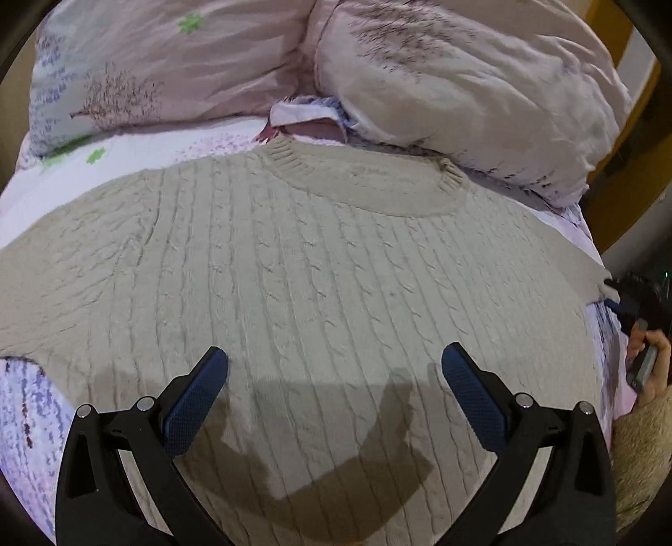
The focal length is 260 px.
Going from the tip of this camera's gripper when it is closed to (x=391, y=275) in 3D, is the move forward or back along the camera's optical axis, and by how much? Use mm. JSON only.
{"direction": "forward", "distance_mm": 33}

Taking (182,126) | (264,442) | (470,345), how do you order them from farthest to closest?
(182,126), (470,345), (264,442)

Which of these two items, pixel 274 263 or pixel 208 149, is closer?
pixel 274 263

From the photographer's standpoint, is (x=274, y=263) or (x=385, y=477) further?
(x=274, y=263)

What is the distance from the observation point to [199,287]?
0.128 meters

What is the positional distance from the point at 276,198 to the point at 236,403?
0.136 meters

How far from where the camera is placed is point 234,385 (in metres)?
0.106

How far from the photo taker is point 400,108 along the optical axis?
210 millimetres

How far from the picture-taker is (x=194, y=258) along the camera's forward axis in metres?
0.137

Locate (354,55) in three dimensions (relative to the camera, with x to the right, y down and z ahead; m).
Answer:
(0.019, -0.206, 0.178)

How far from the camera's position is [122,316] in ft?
0.340

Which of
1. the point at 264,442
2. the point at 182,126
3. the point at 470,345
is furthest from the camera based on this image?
the point at 182,126

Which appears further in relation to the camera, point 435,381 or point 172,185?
point 172,185

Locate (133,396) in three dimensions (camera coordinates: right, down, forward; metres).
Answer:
(-0.098, 0.060, 0.086)

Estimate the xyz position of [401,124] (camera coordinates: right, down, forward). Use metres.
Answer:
(0.069, -0.152, 0.226)

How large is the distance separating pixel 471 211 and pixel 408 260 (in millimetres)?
120

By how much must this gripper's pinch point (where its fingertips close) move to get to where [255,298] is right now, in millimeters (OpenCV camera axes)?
(-42, -21, 3)

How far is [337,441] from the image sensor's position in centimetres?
10.3

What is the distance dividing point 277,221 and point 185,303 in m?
0.080

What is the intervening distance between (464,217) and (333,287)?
0.160 m

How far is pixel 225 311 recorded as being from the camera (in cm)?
12.5

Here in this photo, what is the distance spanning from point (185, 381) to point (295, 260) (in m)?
0.095

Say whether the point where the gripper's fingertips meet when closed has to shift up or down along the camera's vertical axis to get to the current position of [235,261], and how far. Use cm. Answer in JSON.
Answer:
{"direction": "up", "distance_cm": 4.1}

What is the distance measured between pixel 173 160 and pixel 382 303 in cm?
21.4

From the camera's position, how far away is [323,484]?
9.0 cm

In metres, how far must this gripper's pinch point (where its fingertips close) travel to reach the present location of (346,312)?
0.019

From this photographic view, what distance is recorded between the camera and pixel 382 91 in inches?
7.81
